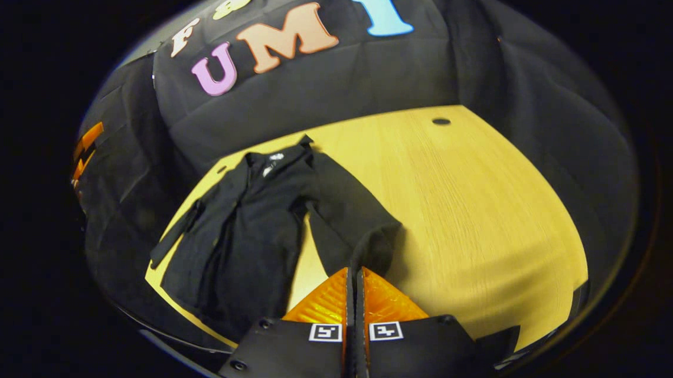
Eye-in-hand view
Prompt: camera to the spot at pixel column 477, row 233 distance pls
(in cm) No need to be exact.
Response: ~22 cm

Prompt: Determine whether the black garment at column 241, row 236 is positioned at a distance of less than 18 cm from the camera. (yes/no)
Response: No

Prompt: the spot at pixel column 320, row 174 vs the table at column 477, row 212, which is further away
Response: The spot at pixel column 320, row 174

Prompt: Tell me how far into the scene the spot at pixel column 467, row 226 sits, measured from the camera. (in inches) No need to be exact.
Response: ~9 in

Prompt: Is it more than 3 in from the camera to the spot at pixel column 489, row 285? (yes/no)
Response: Yes

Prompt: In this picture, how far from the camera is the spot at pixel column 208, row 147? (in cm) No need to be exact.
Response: ~85 cm

